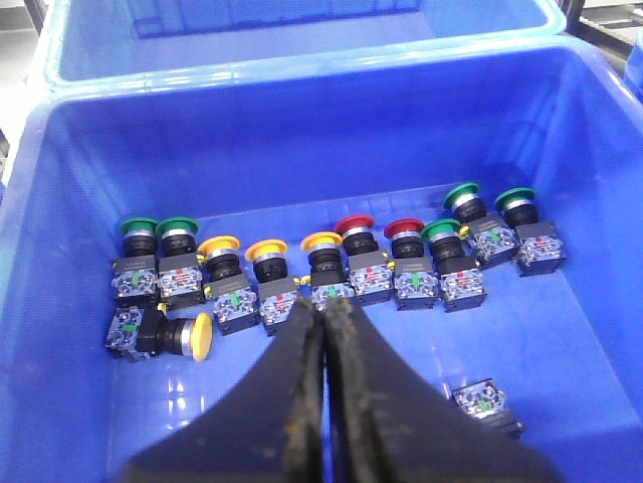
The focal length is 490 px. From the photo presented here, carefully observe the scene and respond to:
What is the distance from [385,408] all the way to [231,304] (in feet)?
1.149

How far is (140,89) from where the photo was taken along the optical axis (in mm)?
363

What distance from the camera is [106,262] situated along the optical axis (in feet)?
1.369

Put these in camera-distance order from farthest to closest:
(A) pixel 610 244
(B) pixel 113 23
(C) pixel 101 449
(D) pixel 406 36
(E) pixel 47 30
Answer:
(D) pixel 406 36, (B) pixel 113 23, (E) pixel 47 30, (A) pixel 610 244, (C) pixel 101 449

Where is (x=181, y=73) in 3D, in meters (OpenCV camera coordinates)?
(-0.106, -0.108, 0.371)

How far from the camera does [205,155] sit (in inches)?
16.47

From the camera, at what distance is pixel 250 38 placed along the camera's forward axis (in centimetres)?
67.7

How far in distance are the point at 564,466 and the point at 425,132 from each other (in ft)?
0.928

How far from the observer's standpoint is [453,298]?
1.356 ft

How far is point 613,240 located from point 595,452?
0.156m

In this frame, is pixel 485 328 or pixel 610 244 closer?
pixel 610 244

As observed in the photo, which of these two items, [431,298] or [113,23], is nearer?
[431,298]

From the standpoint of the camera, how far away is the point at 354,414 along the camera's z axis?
7.4 centimetres

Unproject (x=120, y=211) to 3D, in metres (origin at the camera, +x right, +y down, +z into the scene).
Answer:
(-0.182, -0.007, 0.446)

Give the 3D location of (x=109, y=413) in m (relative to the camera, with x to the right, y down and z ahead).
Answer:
(-0.161, 0.146, 0.374)

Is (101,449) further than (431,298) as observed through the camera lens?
No

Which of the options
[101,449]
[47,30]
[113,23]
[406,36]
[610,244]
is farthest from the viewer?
[406,36]

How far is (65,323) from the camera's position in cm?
32.7

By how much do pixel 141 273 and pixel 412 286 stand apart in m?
0.230

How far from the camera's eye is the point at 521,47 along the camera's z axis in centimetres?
39.2

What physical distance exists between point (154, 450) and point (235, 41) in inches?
26.67

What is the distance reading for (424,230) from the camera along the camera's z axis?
449 mm

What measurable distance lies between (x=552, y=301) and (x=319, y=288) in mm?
206
